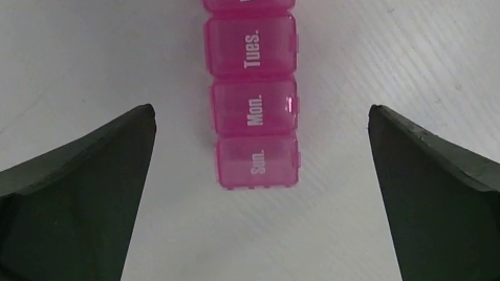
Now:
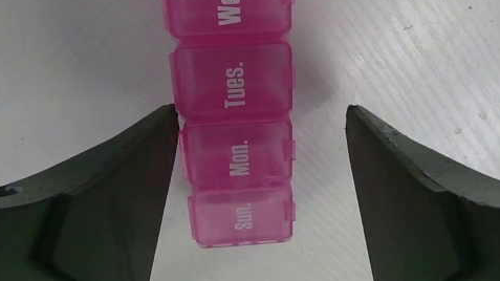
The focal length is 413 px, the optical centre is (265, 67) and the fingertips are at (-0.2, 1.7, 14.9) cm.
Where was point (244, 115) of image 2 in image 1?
[258, 74]
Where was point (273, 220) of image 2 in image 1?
[281, 167]
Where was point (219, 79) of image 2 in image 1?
[240, 43]
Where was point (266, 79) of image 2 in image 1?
[276, 46]
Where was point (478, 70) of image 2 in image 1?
[451, 47]
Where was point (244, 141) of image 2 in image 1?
[259, 95]
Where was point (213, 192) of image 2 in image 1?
[234, 140]
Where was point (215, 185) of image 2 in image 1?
[235, 133]
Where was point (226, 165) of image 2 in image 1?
[245, 115]
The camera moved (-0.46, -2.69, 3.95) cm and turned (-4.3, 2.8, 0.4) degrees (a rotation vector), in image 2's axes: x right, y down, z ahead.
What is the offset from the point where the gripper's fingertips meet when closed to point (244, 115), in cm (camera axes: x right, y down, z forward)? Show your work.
Match in image 1: (258, 74)
Lens distortion: small
With the camera's turn undone = (258, 74) rotated by (4.3, -2.8, -0.4) degrees = (238, 43)
Disparity in y = 43 - 115 = -72 px
Pixels from centre = 43 - 67 = -24 px
Depth = (focal length · move down - pixels from centre · move ahead) / disparity = (413 · (-2.69) - (-24) · 3.95) / (-72) = (-1110.97 - (-94.8)) / (-72) = -1016.17 / (-72) = 14.1 cm
Right of the camera = (x - centre x) · depth / focal length = (244 - 265) · 14.1 / 413 = -0.7 cm
Down from the camera = (y - centre y) · depth / focal length = (115 - 67) · 14.1 / 413 = 1.6 cm
Offset = (right, down, depth) - fingertips = (-0.7, 1.6, 14.1) - (-0.2, 1.7, 14.9) = (-0.5, -0.1, -0.8) cm
Would the fingertips close on that exact spot? yes
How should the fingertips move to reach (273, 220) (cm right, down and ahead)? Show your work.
Match in image 1: (281, 167)
Lens distortion: small
With the camera's turn undone = (281, 167) rotated by (4.3, -2.8, -0.4) degrees = (261, 135)
Disparity in y = 135 - 220 = -85 px
Pixels from centre = 135 - 67 = 68 px
Depth = (focal length · move down - pixels from centre · move ahead) / disparity = (413 · (-2.69) - 68 · 3.95) / (-85) = (-1110.97 - 268.6) / (-85) = -1379.57 / (-85) = 16.2 cm
Right of the camera = (x - centre x) · depth / focal length = (273 - 265) · 16.2 / 413 = 0.3 cm
Down from the camera = (y - centre y) · depth / focal length = (220 - 67) · 16.2 / 413 = 6.0 cm
Offset = (right, down, depth) - fingertips = (0.3, 6.0, 16.2) - (-0.2, 1.7, 14.9) = (0.5, 4.3, 1.3) cm
Would the fingertips close on that exact spot? no
